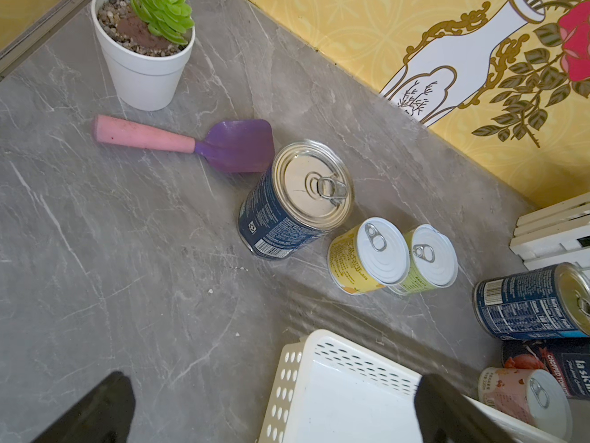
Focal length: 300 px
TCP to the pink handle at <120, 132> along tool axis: 0.24m
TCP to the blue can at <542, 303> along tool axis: 0.23m
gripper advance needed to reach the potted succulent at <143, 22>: 0.28m
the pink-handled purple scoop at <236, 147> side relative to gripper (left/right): left
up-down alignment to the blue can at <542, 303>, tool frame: down 0.17m
